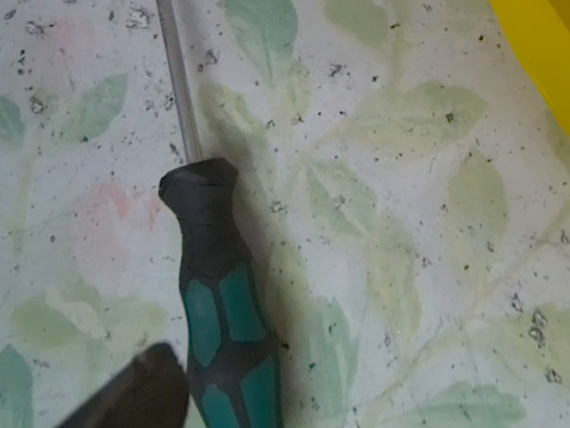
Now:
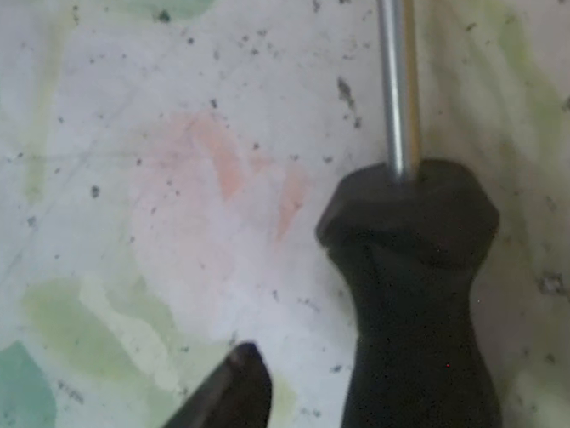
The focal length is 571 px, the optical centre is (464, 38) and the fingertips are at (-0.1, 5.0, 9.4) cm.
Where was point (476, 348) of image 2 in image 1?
[235, 224]
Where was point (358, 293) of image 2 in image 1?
[177, 211]
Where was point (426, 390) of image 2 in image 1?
[209, 239]
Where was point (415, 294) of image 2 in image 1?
[200, 200]
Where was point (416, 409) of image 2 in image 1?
[205, 248]
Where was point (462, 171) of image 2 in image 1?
[224, 162]
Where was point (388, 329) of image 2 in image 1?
[190, 218]
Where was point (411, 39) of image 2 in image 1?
[191, 113]
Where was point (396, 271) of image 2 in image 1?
[191, 195]
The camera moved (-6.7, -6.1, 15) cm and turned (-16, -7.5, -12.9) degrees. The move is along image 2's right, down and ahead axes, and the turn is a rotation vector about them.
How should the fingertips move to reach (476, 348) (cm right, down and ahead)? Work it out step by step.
In image 1: (235, 224)
Lens distortion: small
Without the rotation = (235, 224) rotated by (16, 7.5, 12.9) degrees = (309, 13)
Parallax in y = 13 − 348 = -335 px
Pixels from centre = 13 − 38 = -25 px
Depth = (focal length × move down − pixels from centre × move ahead) / parallax = (571 × (-6.1) − (-25) × 15) / (-335) = (-3483.1 − (-375)) / (-335) = -3108.1 / (-335) = 9.3 cm
Right of the camera ≈ 0.2 cm
Down from the camera ≈ 4.7 cm
Offset = (right, down, depth) − fingertips = (0.2, 4.7, 9.3) − (-0.1, 5.0, 9.4) = (0.3, -0.3, -0.1) cm
Would the fingertips close on that exact spot? yes
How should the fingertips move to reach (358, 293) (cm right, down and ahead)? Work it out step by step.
In image 1: (177, 211)
Lens distortion: small
Without the rotation = (177, 211) rotated by (16, 7.5, 12.9) degrees = (260, -11)
Parallax in y = -11 − 293 = -304 px
Pixels from centre = -11 − 38 = -49 px
Depth = (focal length × move down − pixels from centre × move ahead) / parallax = (571 × (-6.1) − (-49) × 15) / (-304) = (-3483.1 − (-735)) / (-304) = -2748.1 / (-304) = 9.0 cm
Right of the camera ≈ -1.7 cm
Down from the camera ≈ 3.7 cm
Offset = (right, down, depth) − fingertips = (-1.7, 3.7, 9.0) − (-0.1, 5.0, 9.4) = (-1.6, -1.3, -0.4) cm
Would the fingertips close on that exact spot? maybe
